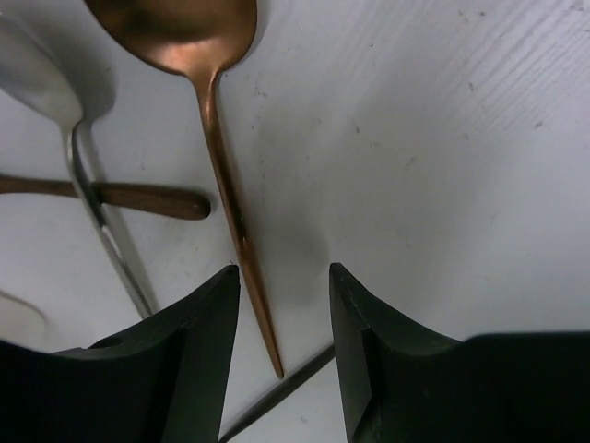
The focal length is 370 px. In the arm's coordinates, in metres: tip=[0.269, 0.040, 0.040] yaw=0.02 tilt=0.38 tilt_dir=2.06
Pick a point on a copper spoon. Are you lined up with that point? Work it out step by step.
Copper spoon: at (194, 39)
Going straight down, the gripper lands at: (291, 249)
Gap right in the image: about -0.027 m
Gap up in the image: about 0.086 m
Image right, in the arm's axes = (cos(yaw), sin(yaw)) = (cos(0.02), sin(0.02)) = (1.000, 0.020)
Image up, in the arm's axes = (-sin(yaw), cos(yaw)) = (-0.020, 1.000)
Move = gap right * image right + gap up * image up = -0.027 * (1.000, 0.020) + 0.086 * (-0.020, 1.000) = (-0.029, 0.085) m
New position = tip + move = (0.269, 0.040) + (-0.029, 0.085) = (0.240, 0.125) m
Length of the move = sqrt((-0.029)^2 + 0.085^2) = 0.090 m
Lined up (within 0.02 m)? 0.090 >= 0.02, so no
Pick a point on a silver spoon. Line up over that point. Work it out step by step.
Silver spoon: at (31, 78)
Going straight down, the gripper lands at: (291, 249)
Gap right in the image: about -0.087 m
Gap up in the image: about 0.074 m
Image right, in the arm's axes = (cos(yaw), sin(yaw)) = (cos(0.02), sin(0.02)) = (1.000, 0.020)
Image up, in the arm's axes = (-sin(yaw), cos(yaw)) = (-0.020, 1.000)
Move = gap right * image right + gap up * image up = -0.087 * (1.000, 0.020) + 0.074 * (-0.020, 1.000) = (-0.088, 0.072) m
New position = tip + move = (0.269, 0.040) + (-0.088, 0.072) = (0.181, 0.112) m
Length of the move = sqrt((-0.088)^2 + 0.072^2) = 0.114 m
Lined up already (within 0.02 m)? 0.114 >= 0.02, so no
